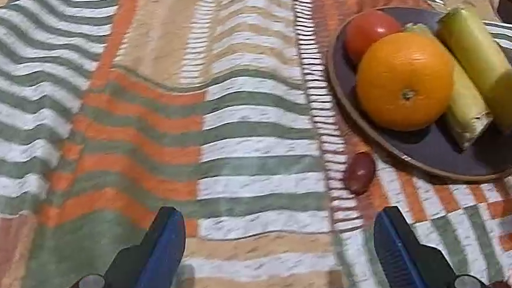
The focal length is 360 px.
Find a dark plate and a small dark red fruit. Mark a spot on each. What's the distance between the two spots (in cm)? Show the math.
Dark plate: at (432, 156), depth ≈ 23.4 cm
Small dark red fruit: at (359, 172), depth ≈ 21.1 cm
Offset across the image ≈ 5.9 cm
Depth offset = 23.4 - 21.1 = 2.3 cm
Total distance = √(offset across the image² + depth offset²) = √(5.9² + 2.3²) = 6.3 cm
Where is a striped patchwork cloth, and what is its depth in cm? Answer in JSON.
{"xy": [139, 95], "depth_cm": 23.5}
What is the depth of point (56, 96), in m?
0.215
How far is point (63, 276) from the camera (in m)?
0.143
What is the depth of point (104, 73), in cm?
24.0
